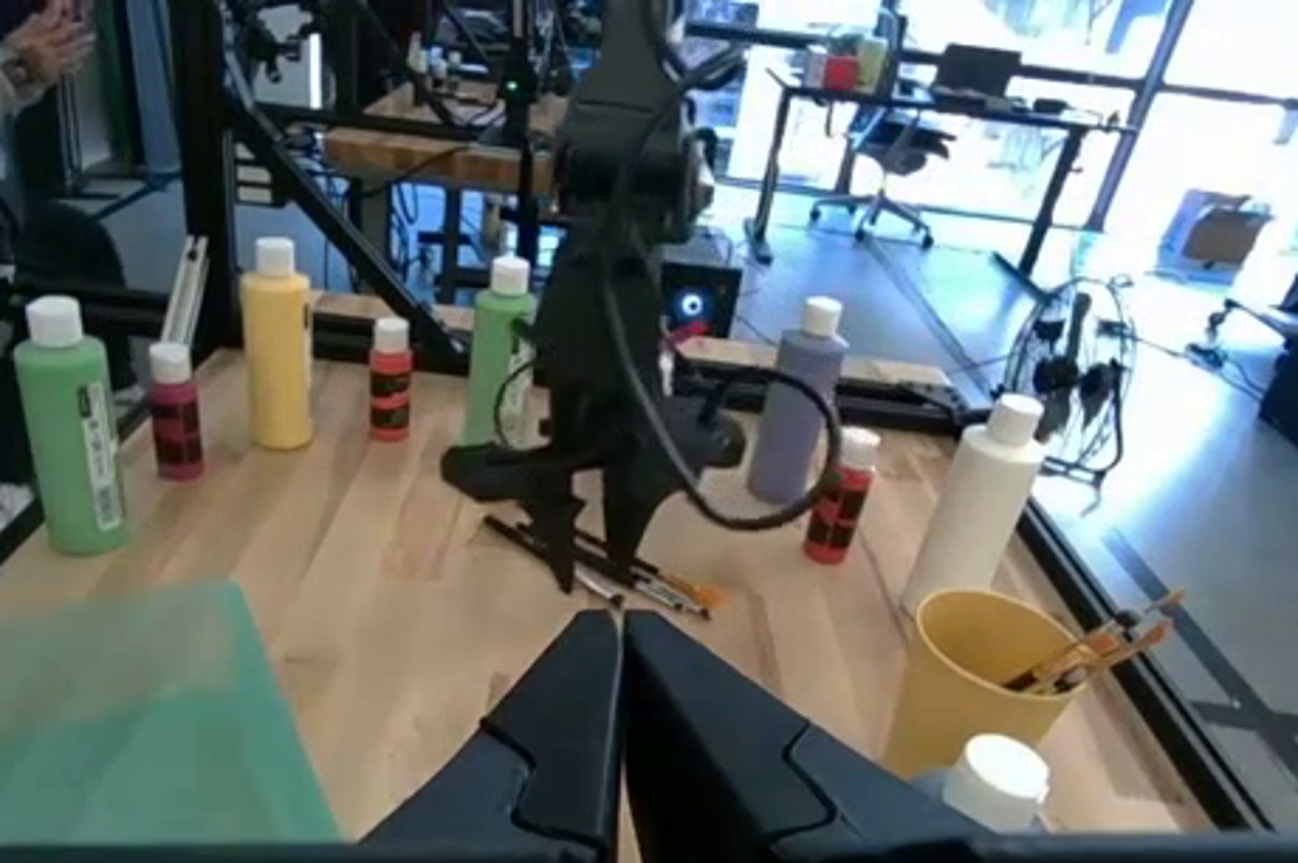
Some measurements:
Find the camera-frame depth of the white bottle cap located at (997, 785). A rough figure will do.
28 centimeters.

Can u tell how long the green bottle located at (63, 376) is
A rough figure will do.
16 centimeters.

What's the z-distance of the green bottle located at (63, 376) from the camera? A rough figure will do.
53 centimeters.

